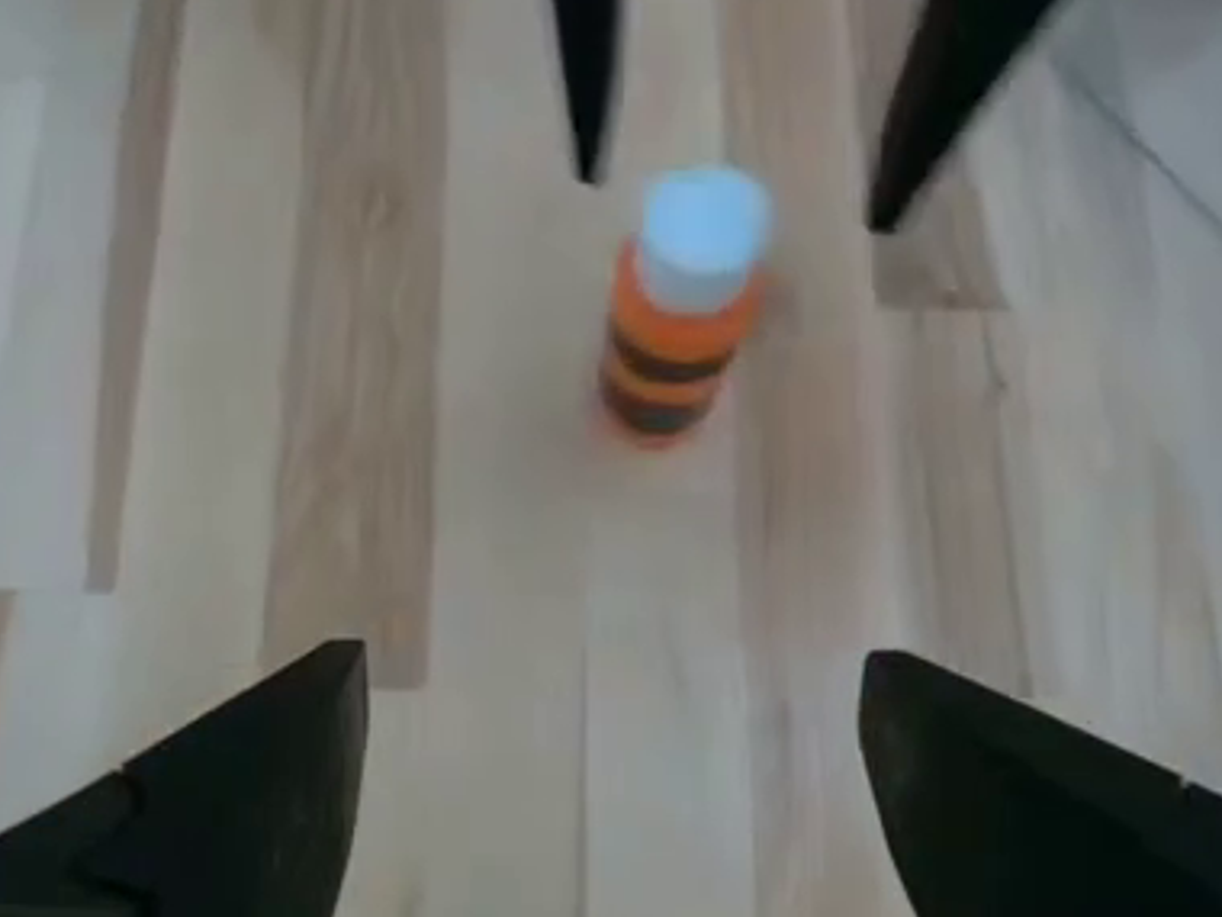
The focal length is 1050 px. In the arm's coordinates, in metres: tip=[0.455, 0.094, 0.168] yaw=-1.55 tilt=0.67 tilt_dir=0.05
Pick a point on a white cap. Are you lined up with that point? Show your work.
White cap: pixel (702, 236)
Going straight down, the gripper lands at: (577, 780)
Offset right in the image ≈ 0.023 m
Offset up in the image ≈ 0.101 m
Image right, in the arm's axes = (cos(yaw), sin(yaw)) = (cos(-1.55), sin(-1.55)) = (0.021, -1.000)
Image up, in the arm's axes = (-sin(yaw), cos(yaw)) = (1.000, 0.021)
Move = offset right × image right + offset up × image up = 0.023 × (0.021, -1.000) + 0.101 × (1.000, 0.021) = (0.101, -0.021) m
New position = tip + move = (0.455, 0.094) + (0.101, -0.021) = (0.556, 0.073) m
Length of the move = √(0.101² + (-0.021)²) = 0.103 m
Lined up (within 0.02 m)? 0.103 ≥ 0.02, so no
